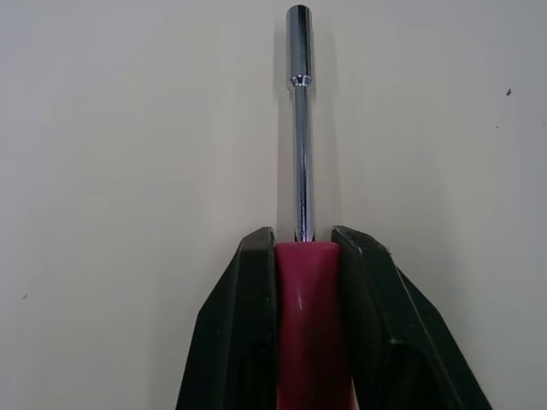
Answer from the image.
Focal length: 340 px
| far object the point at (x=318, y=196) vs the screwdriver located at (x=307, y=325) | The point at (x=318, y=196). |
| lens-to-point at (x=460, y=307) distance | 98mm. |
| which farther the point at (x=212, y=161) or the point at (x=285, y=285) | The point at (x=212, y=161). |
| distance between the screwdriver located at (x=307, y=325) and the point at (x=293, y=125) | 60mm. |
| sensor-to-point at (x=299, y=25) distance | 110mm. |
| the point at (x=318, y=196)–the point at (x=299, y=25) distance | 57mm. |
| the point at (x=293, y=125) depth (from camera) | 106mm. |
